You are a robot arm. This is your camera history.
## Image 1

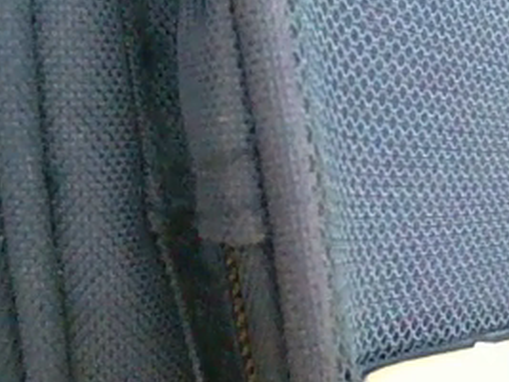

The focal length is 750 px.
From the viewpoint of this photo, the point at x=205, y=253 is 8.2 centimetres away.
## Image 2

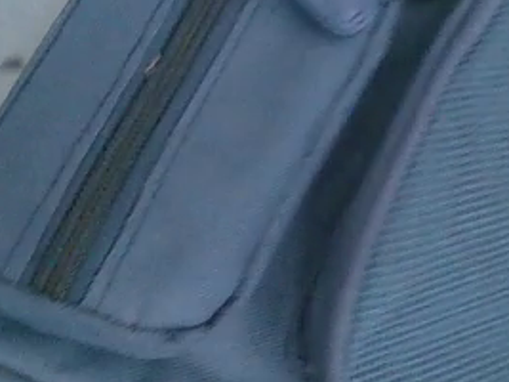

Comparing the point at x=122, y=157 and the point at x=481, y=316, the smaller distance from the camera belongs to the point at x=122, y=157.
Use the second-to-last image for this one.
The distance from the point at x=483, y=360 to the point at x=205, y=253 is 5.7 centimetres.
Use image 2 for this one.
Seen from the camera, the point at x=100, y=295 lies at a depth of 14.9 centimetres.
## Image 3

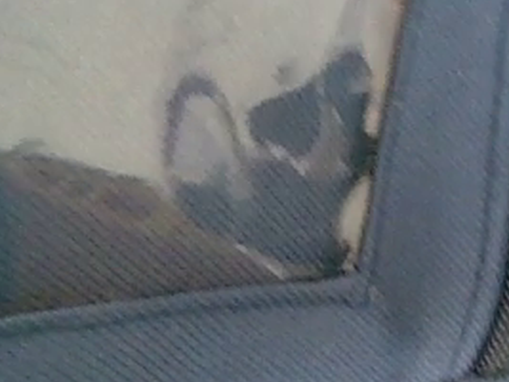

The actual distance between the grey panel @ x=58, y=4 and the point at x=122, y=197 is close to 2.2 centimetres.
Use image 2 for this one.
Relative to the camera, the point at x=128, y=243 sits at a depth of 15.1 centimetres.
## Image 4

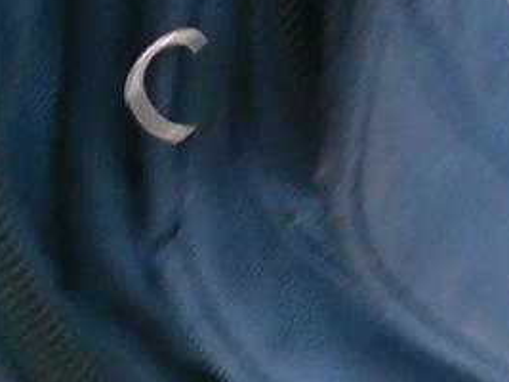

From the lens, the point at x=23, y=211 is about 10.6 centimetres away.
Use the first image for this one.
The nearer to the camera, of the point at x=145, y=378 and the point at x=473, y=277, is the point at x=145, y=378.
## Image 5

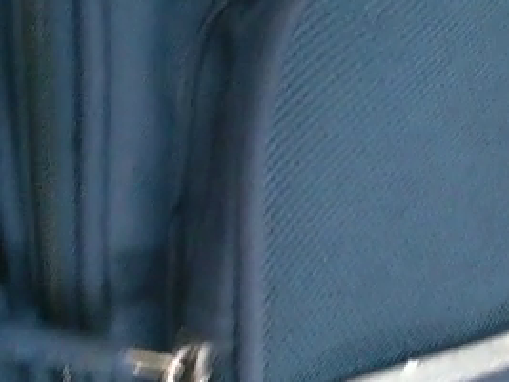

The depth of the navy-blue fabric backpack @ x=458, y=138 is 18.2 centimetres.
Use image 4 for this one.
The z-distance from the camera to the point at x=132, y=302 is 10.9 centimetres.
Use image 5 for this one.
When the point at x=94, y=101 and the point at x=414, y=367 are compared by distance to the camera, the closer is the point at x=94, y=101.
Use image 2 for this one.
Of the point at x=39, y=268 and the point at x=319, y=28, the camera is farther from the point at x=319, y=28.
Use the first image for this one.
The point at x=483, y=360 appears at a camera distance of 11.5 centimetres.
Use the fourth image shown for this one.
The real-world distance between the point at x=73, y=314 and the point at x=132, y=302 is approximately 0.9 centimetres.
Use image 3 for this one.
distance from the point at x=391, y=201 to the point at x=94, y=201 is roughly 3.9 centimetres
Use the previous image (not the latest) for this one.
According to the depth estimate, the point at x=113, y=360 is 11.2 centimetres from the camera.
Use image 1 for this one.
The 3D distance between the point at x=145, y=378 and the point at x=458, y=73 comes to 6.1 centimetres.
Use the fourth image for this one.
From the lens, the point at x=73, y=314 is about 11.1 centimetres away.
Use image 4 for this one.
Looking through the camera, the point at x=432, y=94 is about 9.9 centimetres away.
